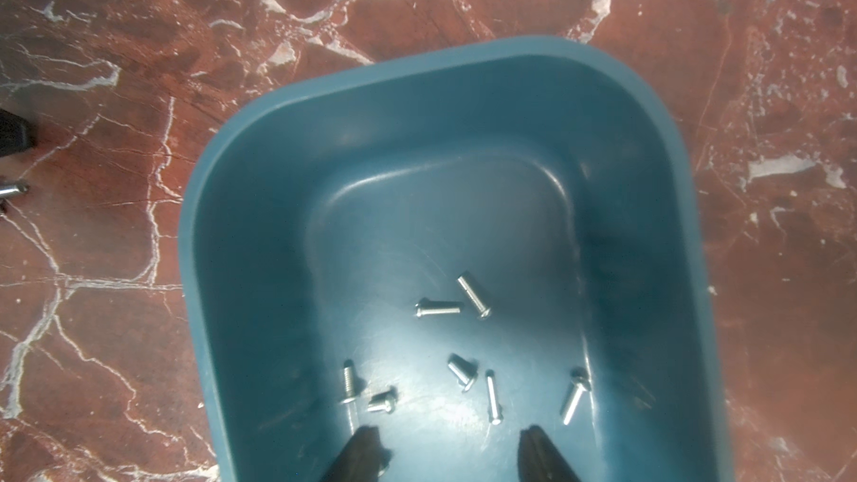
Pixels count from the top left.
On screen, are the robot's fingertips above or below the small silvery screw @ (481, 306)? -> Below
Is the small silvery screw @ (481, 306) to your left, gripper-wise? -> Nope
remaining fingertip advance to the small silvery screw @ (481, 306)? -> About 75 mm
